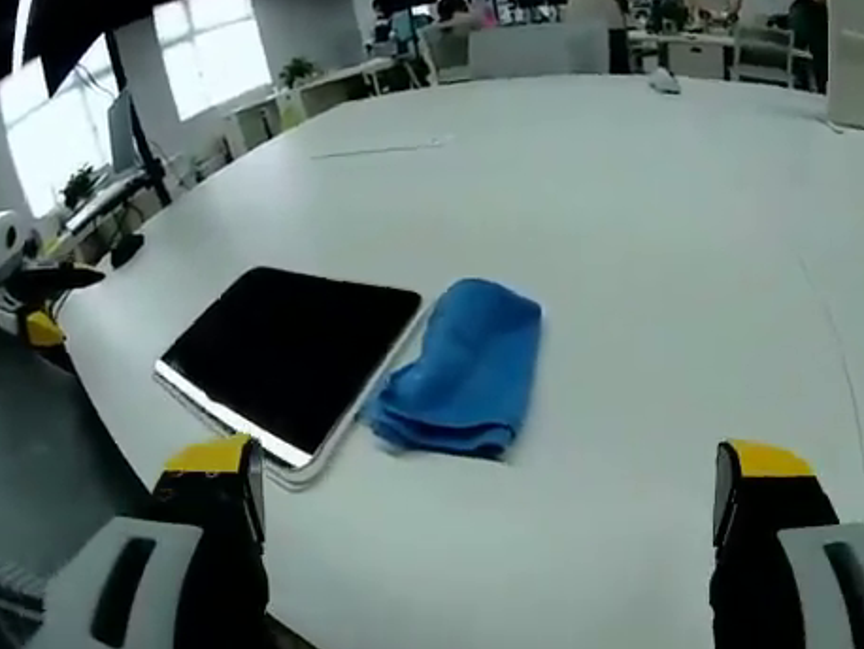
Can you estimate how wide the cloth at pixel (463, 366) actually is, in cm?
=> I'd estimate 6.4 cm.
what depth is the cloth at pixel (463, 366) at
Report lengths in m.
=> The depth is 0.204 m.
